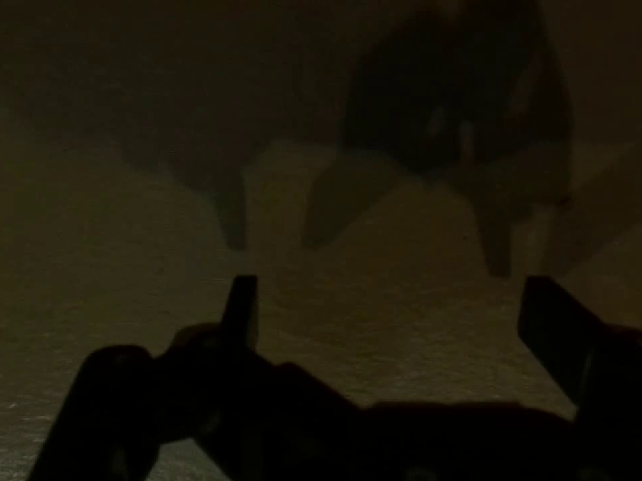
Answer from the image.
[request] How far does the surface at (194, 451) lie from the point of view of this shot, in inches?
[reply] 7.1 inches
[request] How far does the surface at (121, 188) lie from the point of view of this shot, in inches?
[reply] 6.4 inches
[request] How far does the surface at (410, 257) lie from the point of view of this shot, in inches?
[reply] 6.7 inches
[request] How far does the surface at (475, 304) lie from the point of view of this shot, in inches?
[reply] 6.9 inches
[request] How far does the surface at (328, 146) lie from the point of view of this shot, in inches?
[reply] 6.3 inches
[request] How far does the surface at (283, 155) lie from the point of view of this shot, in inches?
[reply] 6.3 inches
